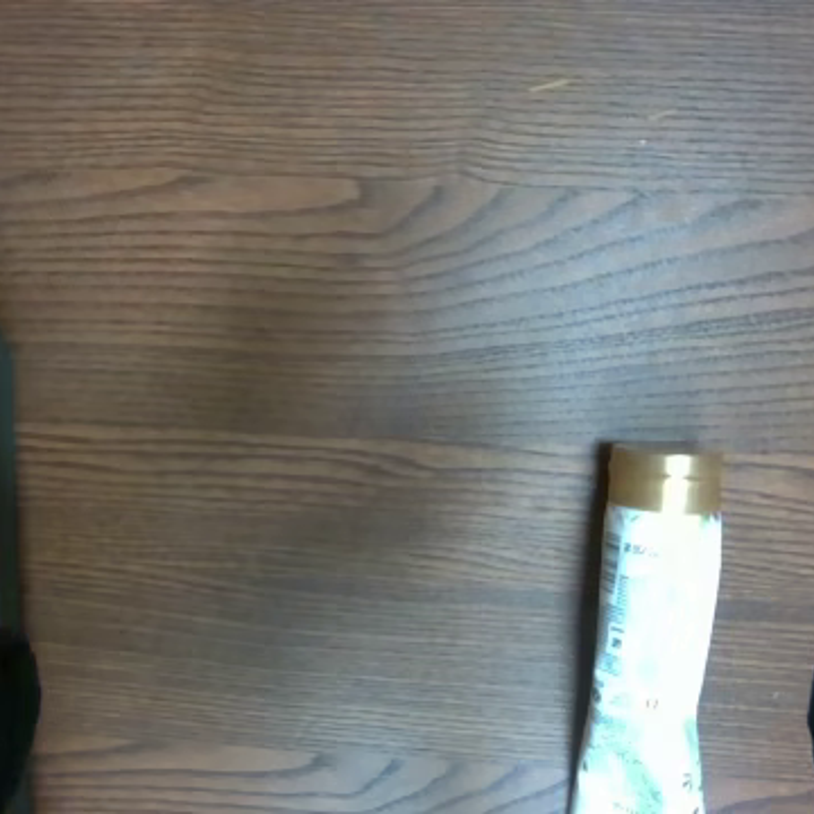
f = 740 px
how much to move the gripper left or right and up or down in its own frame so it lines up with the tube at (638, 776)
Right 0.102m, down 0.221m
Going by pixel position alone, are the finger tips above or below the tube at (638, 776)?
Above
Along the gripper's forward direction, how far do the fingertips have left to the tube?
0.151m
